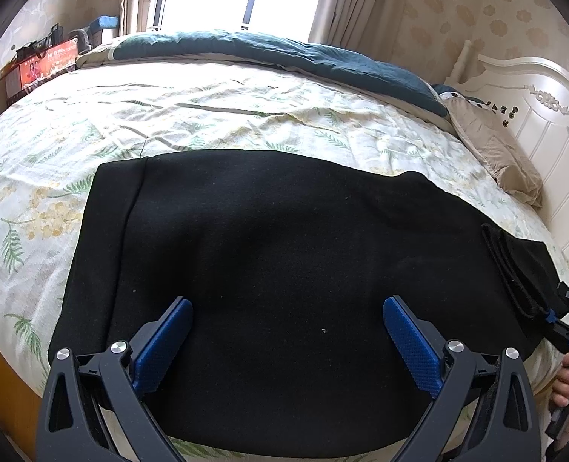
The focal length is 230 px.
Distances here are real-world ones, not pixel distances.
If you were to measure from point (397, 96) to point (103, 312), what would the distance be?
88.2 cm

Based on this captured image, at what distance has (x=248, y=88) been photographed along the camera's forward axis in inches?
14.71

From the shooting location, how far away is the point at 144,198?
126 millimetres

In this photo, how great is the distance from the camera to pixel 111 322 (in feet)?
0.27

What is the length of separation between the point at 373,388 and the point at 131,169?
0.657 ft

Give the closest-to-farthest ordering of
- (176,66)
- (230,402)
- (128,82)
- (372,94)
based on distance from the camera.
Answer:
(230,402), (128,82), (176,66), (372,94)

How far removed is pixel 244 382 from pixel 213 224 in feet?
0.27

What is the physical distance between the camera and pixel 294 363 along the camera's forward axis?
94 millimetres

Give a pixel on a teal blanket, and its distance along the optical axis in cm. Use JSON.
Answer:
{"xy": [289, 57], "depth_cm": 57.5}

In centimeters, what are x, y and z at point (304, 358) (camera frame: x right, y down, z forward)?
(0.9, 5.9, 9.6)

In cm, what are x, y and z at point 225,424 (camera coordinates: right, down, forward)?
(-2.6, 8.4, 7.3)

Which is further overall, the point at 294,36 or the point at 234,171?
the point at 294,36

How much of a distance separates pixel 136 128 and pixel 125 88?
9.92 inches

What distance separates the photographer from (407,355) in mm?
82

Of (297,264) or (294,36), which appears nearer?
(297,264)

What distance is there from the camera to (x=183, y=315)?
0.306 ft

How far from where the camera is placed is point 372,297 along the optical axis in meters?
0.12

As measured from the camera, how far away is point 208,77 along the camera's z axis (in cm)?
41.5

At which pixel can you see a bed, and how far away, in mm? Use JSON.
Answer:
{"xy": [214, 113], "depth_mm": 277}
